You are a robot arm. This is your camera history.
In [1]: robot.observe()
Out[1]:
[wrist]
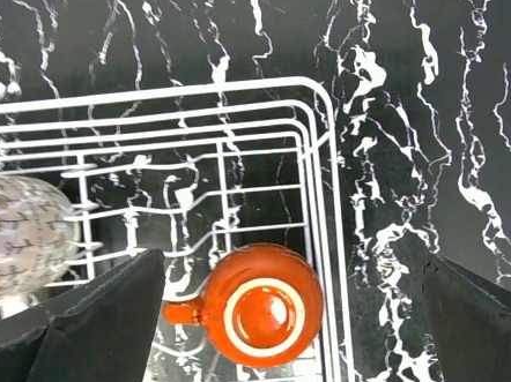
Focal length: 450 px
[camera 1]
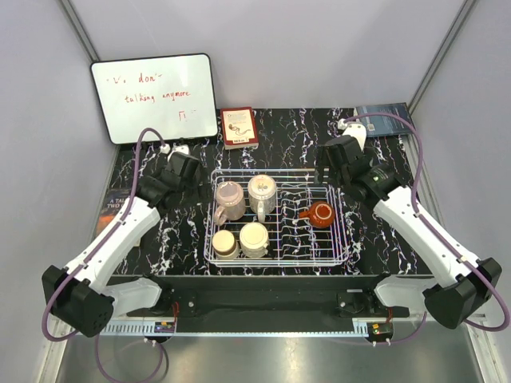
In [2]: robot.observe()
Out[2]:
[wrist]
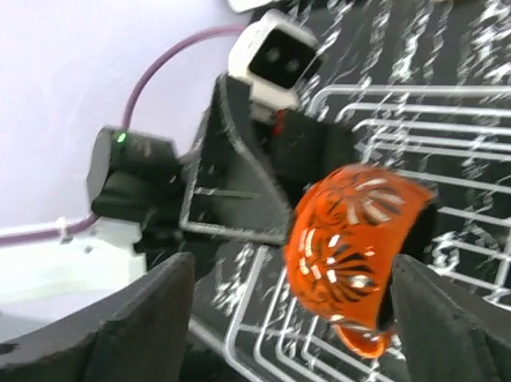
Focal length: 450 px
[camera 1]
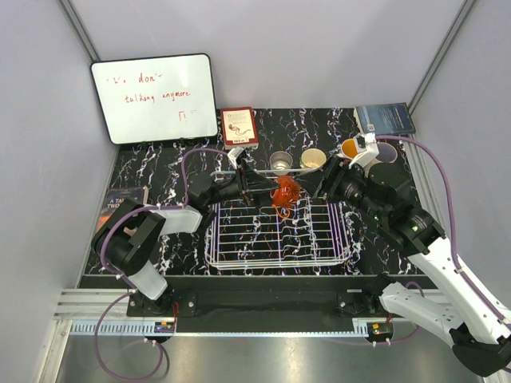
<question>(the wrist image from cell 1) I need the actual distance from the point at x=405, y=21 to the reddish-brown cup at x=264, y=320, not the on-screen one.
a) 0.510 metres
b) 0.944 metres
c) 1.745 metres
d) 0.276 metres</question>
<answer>d</answer>
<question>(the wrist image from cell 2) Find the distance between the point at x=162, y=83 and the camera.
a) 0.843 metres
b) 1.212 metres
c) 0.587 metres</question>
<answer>a</answer>
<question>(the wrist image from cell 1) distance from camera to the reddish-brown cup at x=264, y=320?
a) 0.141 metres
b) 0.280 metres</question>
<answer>b</answer>
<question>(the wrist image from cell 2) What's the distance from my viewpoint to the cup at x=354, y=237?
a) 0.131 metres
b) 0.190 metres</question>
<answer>b</answer>
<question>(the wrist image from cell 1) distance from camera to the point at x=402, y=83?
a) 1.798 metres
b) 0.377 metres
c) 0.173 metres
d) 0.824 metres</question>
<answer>b</answer>
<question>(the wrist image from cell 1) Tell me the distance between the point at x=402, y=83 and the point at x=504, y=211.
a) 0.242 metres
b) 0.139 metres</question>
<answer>b</answer>
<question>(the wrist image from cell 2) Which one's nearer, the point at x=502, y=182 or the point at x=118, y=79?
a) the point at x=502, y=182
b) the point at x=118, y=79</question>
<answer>a</answer>
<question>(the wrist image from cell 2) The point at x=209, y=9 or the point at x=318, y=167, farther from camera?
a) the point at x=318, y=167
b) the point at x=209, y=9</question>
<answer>b</answer>
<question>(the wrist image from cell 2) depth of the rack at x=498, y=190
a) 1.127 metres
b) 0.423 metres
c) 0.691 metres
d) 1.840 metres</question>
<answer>b</answer>
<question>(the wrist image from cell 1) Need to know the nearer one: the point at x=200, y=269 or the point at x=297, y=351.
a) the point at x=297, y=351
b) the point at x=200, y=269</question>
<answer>a</answer>
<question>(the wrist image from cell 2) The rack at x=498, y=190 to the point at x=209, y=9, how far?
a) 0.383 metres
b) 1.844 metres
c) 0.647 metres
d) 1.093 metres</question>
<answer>c</answer>
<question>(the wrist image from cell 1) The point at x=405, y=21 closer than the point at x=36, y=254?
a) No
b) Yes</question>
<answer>a</answer>
